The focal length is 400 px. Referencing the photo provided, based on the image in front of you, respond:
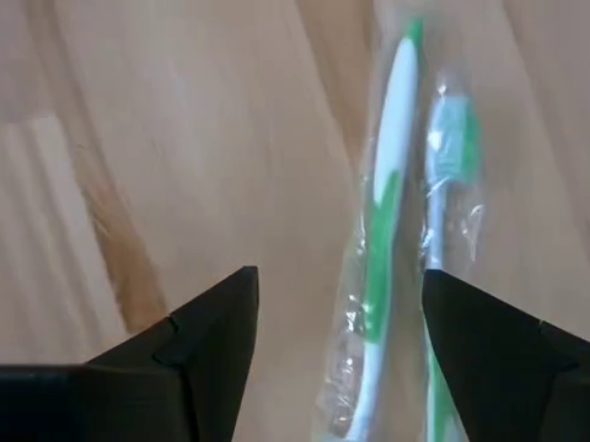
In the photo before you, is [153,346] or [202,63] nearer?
[153,346]

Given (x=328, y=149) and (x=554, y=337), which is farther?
(x=328, y=149)

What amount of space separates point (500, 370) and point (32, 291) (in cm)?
14.6

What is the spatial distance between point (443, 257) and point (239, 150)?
0.289ft

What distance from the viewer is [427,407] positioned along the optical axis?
0.15 meters

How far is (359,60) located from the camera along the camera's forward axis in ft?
0.51

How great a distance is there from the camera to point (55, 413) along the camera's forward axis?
3.5 cm

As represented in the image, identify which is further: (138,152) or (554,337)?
(138,152)

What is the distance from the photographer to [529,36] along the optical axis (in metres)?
0.16

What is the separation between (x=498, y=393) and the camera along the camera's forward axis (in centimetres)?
7.1

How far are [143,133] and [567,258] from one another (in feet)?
0.57

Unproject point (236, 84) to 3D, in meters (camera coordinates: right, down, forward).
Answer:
(-0.022, -0.051, 0.149)

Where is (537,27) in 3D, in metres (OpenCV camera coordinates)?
(0.101, -0.081, 0.162)

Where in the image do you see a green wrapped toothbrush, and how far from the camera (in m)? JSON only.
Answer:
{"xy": [384, 233], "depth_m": 0.151}

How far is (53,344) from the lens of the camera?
139 mm

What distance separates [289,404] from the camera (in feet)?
0.48

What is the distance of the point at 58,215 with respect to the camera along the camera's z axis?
0.463 ft

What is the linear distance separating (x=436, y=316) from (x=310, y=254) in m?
0.06
